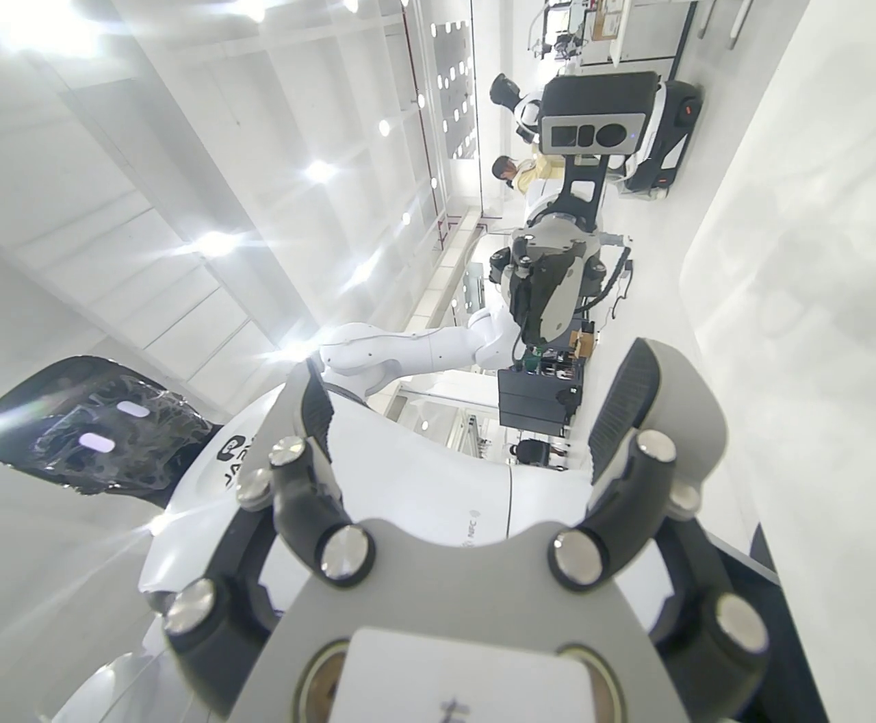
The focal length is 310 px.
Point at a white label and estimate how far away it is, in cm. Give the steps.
Position in the image: (397, 676)
Edge pixels: (342, 675), (588, 675)
Span in the image = 588 − 342 = 246 px
Actual span ≈ 3.6 cm
Depth = focal length × actual span ÷ span in the image = 310 × 3.6 ÷ 246 = 4.5 cm
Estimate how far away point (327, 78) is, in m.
4.309
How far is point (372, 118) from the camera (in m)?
5.090
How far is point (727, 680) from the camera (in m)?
0.046
